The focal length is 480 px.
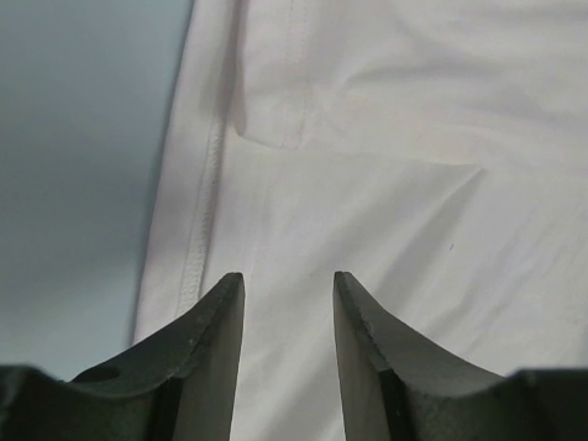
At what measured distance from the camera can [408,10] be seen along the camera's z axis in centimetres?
19.9

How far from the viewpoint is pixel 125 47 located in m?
0.140

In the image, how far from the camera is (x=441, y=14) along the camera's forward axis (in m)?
0.211

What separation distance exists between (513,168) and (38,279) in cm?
24.9

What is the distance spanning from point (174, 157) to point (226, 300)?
0.059 metres

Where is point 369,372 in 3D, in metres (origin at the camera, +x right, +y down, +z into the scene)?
(0.013, 0.027, 0.087)

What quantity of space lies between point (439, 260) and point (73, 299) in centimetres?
18.6

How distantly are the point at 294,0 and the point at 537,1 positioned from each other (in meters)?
0.150

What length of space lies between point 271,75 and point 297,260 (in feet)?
0.245

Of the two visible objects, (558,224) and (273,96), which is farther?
(558,224)

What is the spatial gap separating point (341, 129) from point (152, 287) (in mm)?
93

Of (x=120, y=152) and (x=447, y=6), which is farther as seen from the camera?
(x=447, y=6)

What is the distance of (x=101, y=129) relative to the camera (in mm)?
142

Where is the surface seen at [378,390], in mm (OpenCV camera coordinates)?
(13, 27, 79)

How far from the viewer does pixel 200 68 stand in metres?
0.155

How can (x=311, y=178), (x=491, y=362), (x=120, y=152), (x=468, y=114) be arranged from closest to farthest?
(x=120, y=152) → (x=311, y=178) → (x=468, y=114) → (x=491, y=362)

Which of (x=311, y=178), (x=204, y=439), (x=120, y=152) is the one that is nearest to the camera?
(x=204, y=439)

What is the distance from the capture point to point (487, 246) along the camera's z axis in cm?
29.4

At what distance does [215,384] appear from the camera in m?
0.102

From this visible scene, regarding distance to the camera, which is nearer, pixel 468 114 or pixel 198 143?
pixel 198 143

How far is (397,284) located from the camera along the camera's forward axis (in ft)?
0.815

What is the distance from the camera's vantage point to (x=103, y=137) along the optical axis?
0.469 ft

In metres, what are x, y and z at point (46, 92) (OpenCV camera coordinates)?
(-0.066, -0.034, 0.131)
